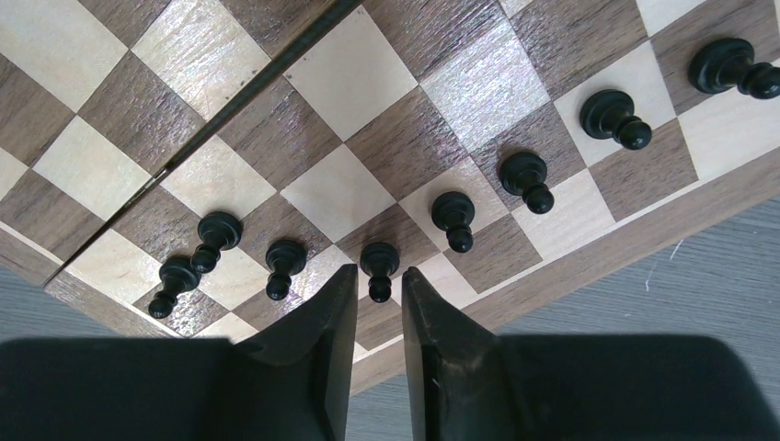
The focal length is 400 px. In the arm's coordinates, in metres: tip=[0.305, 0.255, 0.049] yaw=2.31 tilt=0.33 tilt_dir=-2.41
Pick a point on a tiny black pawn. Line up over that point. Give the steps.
Tiny black pawn: pixel (380, 261)
Where the gripper would land: (377, 273)
Gap right in the image ~ 0.001 m
Gap up in the image ~ 0.002 m
Image right, in the arm's axes = (cos(yaw), sin(yaw)) = (cos(2.31), sin(2.31)) = (-0.674, 0.739)
Image up, in the arm's axes = (-sin(yaw), cos(yaw)) = (-0.739, -0.674)
Move = gap right * image right + gap up * image up = 0.001 * (-0.674, 0.739) + 0.002 * (-0.739, -0.674) = (-0.002, -0.001) m
Target = tip + move = (0.305, 0.255) + (-0.002, -0.001) = (0.303, 0.254) m
Length of the move = sqrt((-0.002)**2 + (-0.001)**2) = 0.002 m
Lined up before the move (within 0.02 m)? 0.002 < 0.02, so yes
